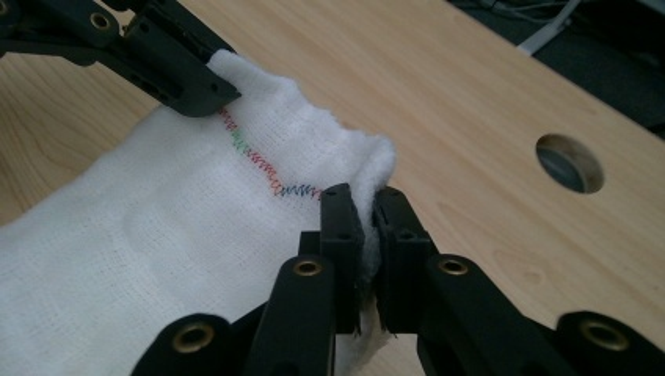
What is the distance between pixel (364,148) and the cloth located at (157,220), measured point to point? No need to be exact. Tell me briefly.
Around 8 cm.
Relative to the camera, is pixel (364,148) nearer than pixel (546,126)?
Yes
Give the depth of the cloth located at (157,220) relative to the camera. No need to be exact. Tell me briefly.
12 cm.
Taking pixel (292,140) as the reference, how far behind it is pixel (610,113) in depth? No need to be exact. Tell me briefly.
15 cm farther.
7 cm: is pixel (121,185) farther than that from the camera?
Yes
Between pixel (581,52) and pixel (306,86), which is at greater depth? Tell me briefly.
It's pixel (581,52).
